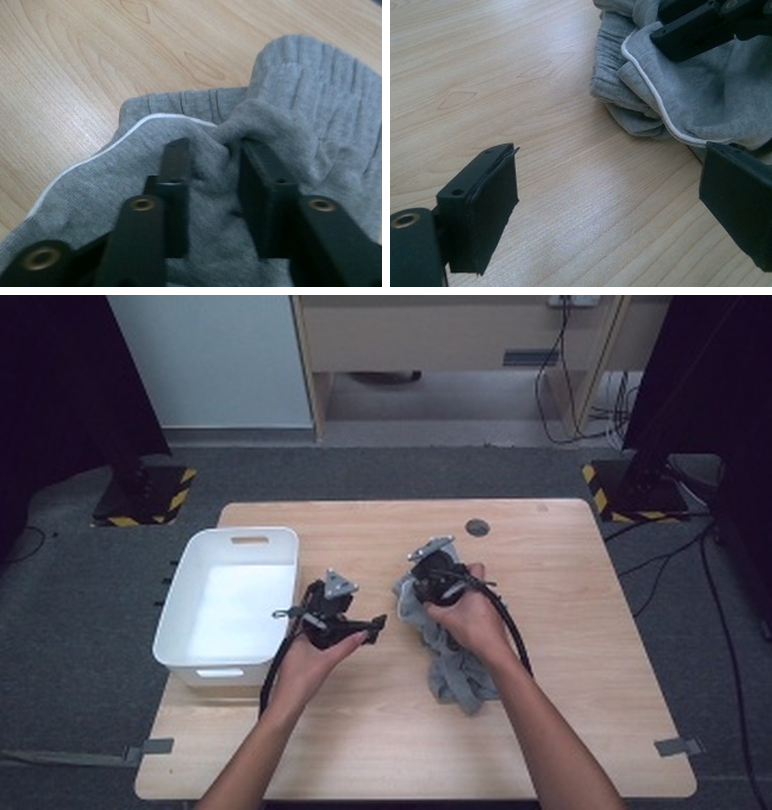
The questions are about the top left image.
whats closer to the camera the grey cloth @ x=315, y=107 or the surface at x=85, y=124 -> grey cloth @ x=315, y=107
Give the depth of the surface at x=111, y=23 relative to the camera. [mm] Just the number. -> 207
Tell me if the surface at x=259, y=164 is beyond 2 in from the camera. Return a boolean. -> true
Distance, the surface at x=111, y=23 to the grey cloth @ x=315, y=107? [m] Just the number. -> 0.163
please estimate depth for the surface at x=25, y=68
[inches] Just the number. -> 7.1
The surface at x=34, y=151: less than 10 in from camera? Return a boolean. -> true
